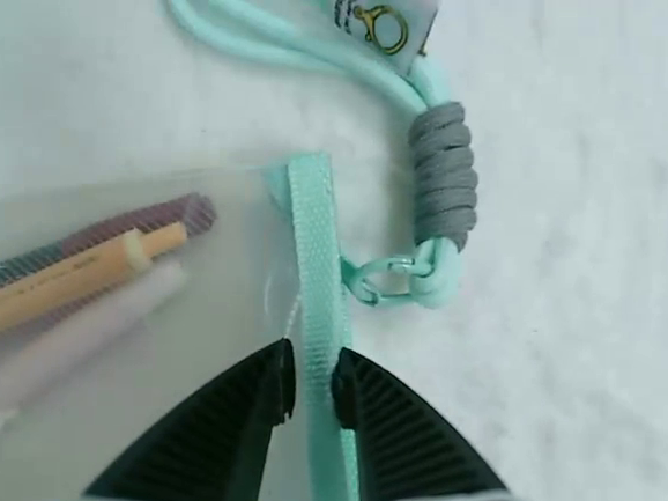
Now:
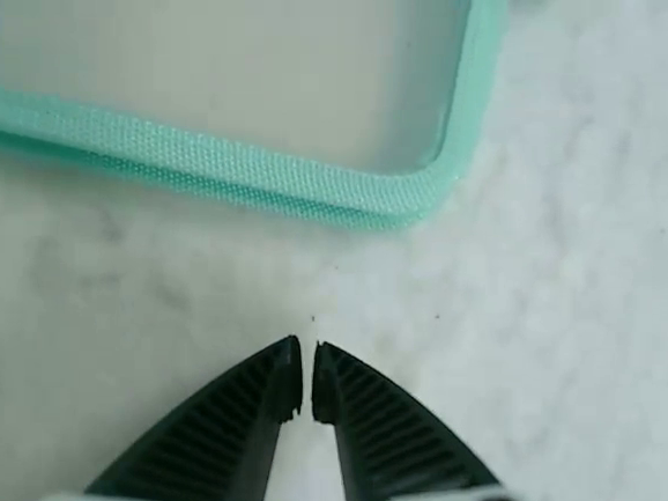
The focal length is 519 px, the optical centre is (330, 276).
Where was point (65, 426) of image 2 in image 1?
out of view
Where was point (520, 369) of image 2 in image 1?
out of view
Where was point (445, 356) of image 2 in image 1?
out of view
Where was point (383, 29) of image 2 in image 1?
hidden
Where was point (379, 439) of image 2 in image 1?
on the gripper
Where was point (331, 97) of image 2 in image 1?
hidden
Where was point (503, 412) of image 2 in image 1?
out of view
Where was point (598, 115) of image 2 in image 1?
[496, 401]
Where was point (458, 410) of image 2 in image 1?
out of view
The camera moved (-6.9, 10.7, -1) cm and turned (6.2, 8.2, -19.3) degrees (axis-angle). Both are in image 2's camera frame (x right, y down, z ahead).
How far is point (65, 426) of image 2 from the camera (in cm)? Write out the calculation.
In image 1: out of view, so can't triangulate
Depth by eye ≈ 12.8 cm
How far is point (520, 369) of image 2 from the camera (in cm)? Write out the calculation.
In image 1: out of view, so can't triangulate
Depth by eye ≈ 14.2 cm
